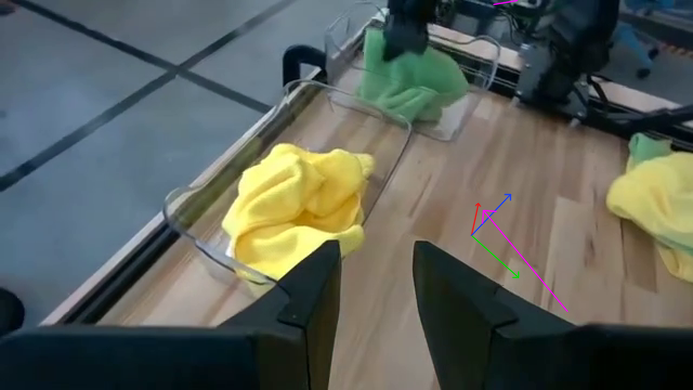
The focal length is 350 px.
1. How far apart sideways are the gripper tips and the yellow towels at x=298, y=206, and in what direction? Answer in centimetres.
6.2 centimetres to the left.
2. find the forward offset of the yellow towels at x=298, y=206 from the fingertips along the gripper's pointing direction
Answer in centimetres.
23.2 centimetres.
